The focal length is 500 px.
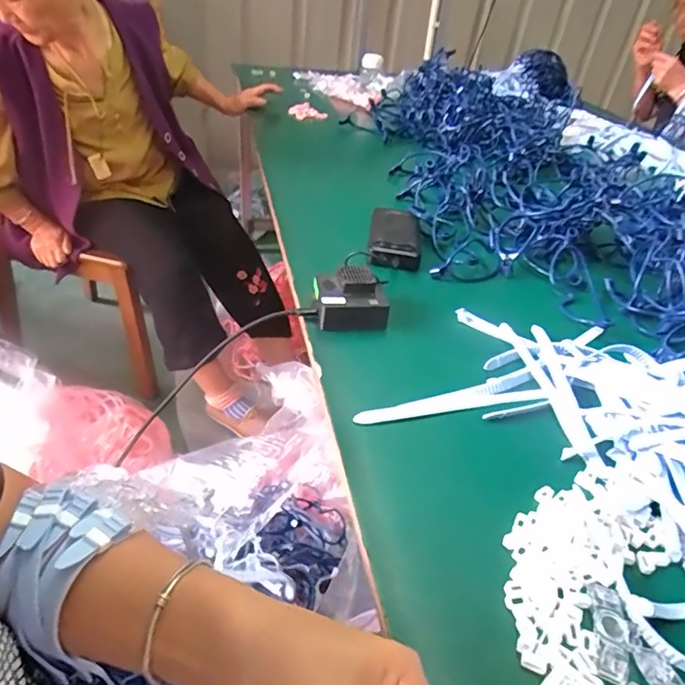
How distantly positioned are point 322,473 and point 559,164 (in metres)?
0.858

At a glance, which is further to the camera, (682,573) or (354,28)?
(354,28)

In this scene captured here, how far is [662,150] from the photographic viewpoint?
1296 mm

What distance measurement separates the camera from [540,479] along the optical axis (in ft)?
1.448

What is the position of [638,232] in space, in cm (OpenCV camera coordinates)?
(43.9, -16.4, 74.6)

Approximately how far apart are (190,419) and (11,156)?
0.744m

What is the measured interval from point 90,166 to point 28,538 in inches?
42.32

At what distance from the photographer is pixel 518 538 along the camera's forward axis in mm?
371

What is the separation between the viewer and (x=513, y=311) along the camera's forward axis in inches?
24.78

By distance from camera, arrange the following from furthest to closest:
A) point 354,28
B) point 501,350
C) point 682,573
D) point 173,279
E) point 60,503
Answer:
point 354,28 → point 173,279 → point 501,350 → point 682,573 → point 60,503

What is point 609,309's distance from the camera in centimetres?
66.7

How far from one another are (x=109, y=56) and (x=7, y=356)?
0.651 meters

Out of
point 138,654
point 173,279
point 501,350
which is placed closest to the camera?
point 138,654

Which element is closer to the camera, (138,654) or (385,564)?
(138,654)

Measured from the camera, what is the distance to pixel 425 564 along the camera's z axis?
39.4cm

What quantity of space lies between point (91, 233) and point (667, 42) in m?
2.153

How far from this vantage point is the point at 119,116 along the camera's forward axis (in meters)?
1.124

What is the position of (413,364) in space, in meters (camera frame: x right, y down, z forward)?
(0.076, 0.024, 0.540)

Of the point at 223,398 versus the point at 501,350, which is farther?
the point at 223,398

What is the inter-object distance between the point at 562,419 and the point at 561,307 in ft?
0.731

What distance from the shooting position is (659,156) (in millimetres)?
1284

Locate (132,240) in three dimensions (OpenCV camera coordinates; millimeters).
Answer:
(-503, -244, 1204)

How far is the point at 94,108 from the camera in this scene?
42.32 inches
